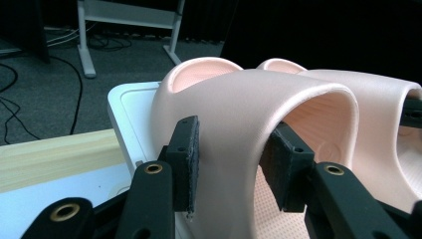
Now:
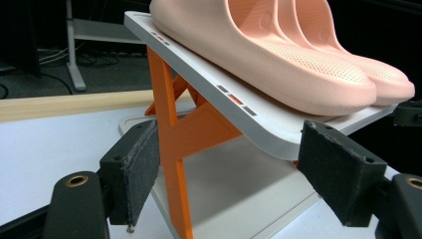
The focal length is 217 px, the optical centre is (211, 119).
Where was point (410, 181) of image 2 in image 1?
on the gripper
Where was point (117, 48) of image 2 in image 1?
[131, 29]
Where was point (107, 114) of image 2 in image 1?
[98, 175]
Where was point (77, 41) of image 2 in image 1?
[88, 22]
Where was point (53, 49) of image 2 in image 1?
[64, 28]
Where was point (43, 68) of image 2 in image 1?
[53, 50]
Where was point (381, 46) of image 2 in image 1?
out of view
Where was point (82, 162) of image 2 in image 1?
out of view
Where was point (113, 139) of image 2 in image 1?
hidden
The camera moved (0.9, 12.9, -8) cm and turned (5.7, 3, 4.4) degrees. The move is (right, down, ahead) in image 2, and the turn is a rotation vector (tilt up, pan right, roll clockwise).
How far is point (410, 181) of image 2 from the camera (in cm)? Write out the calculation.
Same point in image 1: it moves with the camera, so can't triangulate
Estimated depth ≈ 6.2 cm
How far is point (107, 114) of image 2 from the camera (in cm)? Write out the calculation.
Same point in image 1: (98, 175)
Lens distortion: small
Corrected for the turn = (98, 175) rotated by (-5.7, -3, -4.4) degrees = (85, 210)
Shift in y = 210 - 114 = 96 px
Pixels from centre = 210 - 119 = 91 px
Depth = (focal length * move down - pixels from centre * move ahead) / shift = (217 * 12.9 - 91 * (-8)) / 96 = (2799.3 - (-728)) / 96 = 3527.3 / 96 = 36.7 cm
